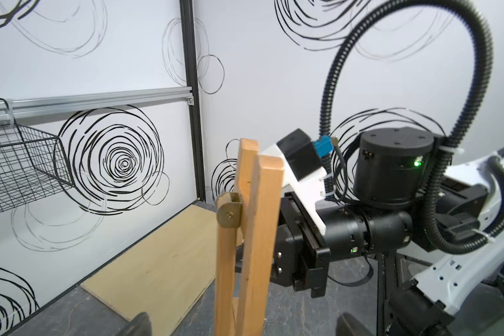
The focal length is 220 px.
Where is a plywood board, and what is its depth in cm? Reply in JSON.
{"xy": [157, 280], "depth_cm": 59.0}
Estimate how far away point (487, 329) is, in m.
0.49
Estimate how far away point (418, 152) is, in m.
0.18
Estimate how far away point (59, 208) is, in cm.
54.7
